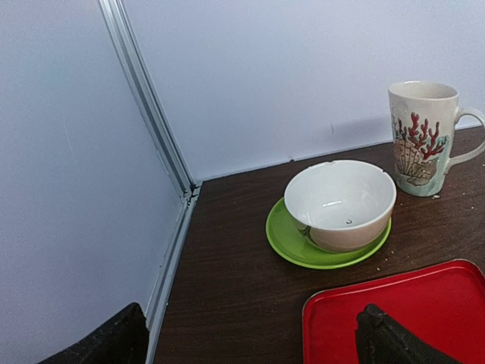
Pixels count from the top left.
- Determine how far the end effector tips are from the dark red tray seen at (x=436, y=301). [cm] A rough figure will do.
- 20cm.
